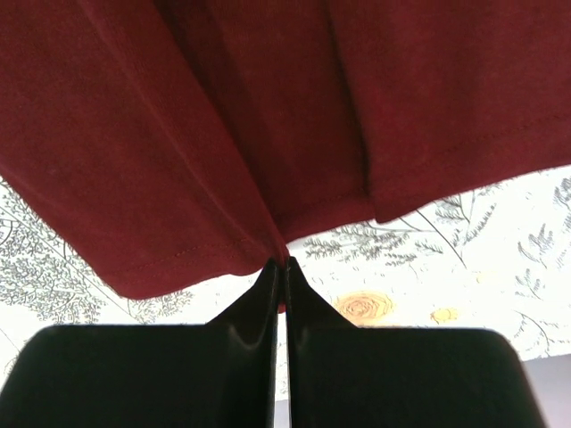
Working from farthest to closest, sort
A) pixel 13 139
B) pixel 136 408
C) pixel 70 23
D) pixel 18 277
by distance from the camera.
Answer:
pixel 18 277, pixel 13 139, pixel 70 23, pixel 136 408

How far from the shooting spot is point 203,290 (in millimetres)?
191

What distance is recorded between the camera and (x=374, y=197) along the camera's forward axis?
0.462ft

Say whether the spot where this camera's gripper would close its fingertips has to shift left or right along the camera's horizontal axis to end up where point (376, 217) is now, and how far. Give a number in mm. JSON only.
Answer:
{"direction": "right", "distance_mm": 40}

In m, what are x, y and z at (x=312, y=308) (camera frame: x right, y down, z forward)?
(0.007, 0.023, 0.089)

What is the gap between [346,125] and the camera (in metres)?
0.126

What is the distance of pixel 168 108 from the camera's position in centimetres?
11.5

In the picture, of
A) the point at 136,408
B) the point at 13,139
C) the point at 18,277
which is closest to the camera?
the point at 136,408

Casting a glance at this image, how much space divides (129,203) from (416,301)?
16.3cm

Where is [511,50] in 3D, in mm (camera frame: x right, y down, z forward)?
(71, -53, 109)

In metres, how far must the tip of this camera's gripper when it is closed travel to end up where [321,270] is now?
0.040

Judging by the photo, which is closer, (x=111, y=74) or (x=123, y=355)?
(x=123, y=355)

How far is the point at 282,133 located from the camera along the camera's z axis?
0.416 feet

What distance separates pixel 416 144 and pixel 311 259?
0.076 meters

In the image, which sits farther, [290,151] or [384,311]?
[384,311]

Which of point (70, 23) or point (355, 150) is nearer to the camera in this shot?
point (70, 23)

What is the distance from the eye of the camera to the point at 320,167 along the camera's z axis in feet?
0.447

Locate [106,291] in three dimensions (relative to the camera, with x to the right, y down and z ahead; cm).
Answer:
(-9.7, 4.0, 18.9)

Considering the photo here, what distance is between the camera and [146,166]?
135 mm

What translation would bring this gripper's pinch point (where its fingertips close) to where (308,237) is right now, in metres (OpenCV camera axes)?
(0.012, -0.010, 0.017)

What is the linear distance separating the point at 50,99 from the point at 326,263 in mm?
134

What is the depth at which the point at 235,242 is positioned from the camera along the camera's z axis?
161mm

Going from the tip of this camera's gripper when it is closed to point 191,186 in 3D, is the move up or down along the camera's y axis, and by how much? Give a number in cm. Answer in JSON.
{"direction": "up", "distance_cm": 3.2}

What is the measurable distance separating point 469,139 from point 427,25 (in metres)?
0.046

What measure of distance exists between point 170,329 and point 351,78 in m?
0.102

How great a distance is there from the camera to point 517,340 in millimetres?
240

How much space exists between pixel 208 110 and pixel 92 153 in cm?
4.9
